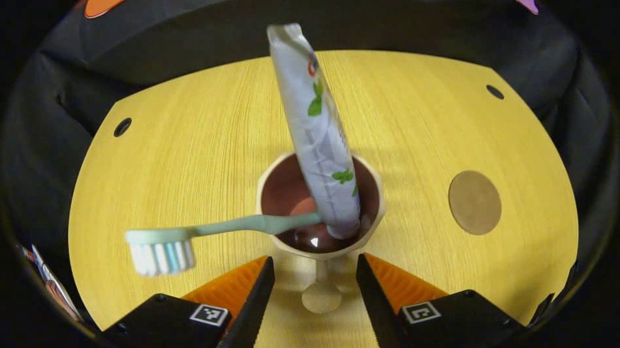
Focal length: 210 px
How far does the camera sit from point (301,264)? Approximately 18.2 centimetres.
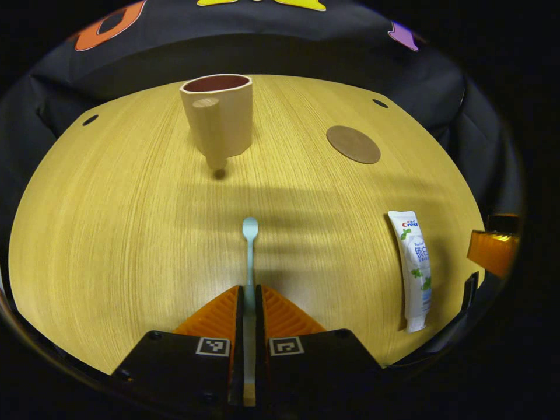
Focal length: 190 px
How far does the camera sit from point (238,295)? Approximately 11.6 centimetres.
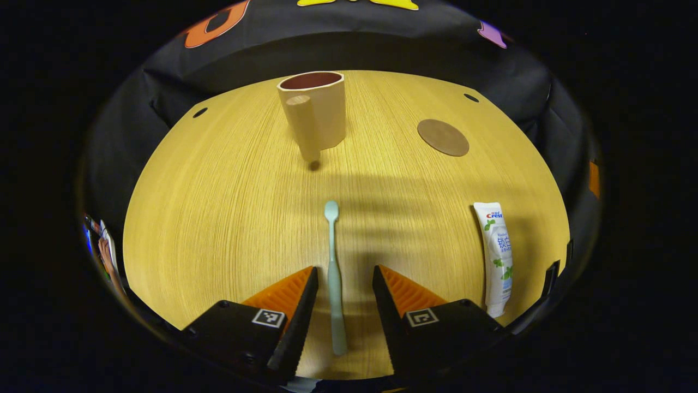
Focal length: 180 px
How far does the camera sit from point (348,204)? Approximately 17.6 centimetres.
